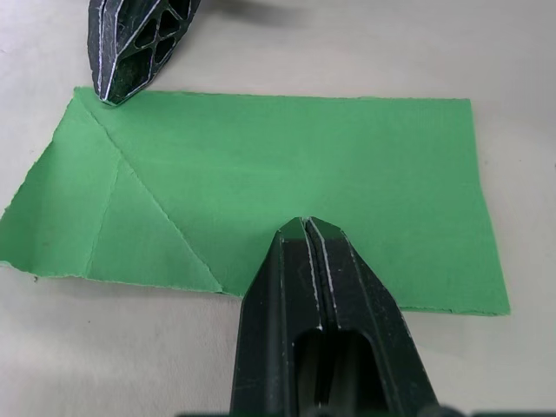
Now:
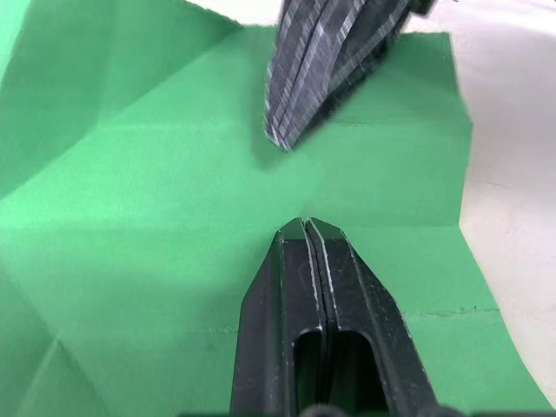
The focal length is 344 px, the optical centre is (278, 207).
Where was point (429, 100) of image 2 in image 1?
out of view
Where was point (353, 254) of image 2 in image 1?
on the gripper
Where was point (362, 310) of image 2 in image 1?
on the gripper
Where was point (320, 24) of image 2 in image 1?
out of view
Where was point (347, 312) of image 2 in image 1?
on the gripper
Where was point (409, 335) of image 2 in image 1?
on the gripper
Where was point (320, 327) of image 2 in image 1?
on the gripper
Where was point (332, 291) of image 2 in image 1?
on the gripper
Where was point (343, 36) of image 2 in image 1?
out of view
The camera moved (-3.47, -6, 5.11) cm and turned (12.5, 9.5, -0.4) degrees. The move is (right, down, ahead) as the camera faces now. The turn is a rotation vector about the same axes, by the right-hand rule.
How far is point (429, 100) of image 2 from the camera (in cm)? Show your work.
Match in image 1: out of view, so can't triangulate
Depth by eye ≈ 11.4 cm
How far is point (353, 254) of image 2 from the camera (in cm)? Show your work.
Match in image 1: it moves with the camera, so can't triangulate
Depth by eye ≈ 7.3 cm
